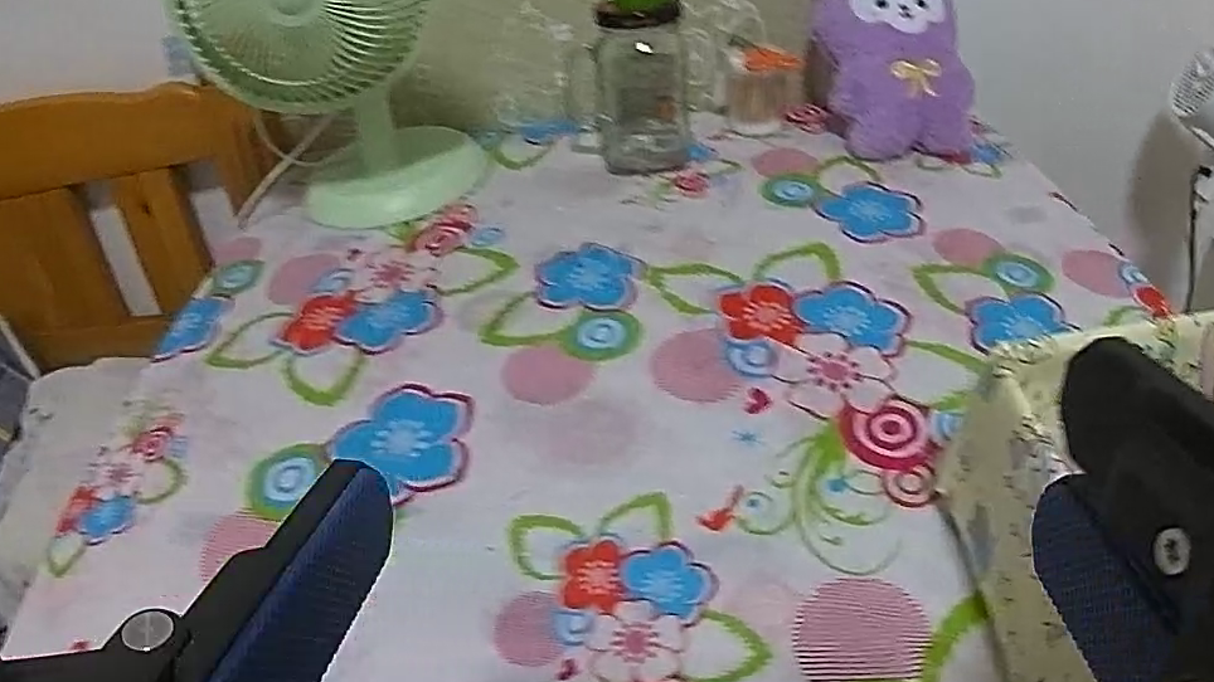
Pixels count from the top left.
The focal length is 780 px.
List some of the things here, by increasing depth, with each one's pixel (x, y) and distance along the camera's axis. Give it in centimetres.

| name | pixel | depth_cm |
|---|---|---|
| clear glass jar | [630, 106] | 62.3 |
| small clear container | [760, 82] | 68.8 |

